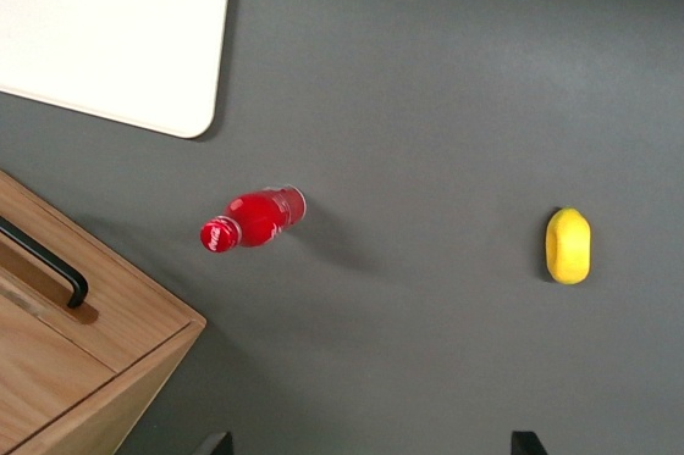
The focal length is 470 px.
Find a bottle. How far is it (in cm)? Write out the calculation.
Pixel: (257, 217)
Edge pixels: (245, 194), (260, 244)
Size in pixels = √((260 - 245)² + (244 - 194)²) = 52 px
Physical size ≈ 5.1 cm
Distance = focal length × physical size / size in pixels = 470 × 5.1 / 52 = 46.1 cm
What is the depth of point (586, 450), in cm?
61.8
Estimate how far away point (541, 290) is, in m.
0.558
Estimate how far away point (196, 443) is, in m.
0.655
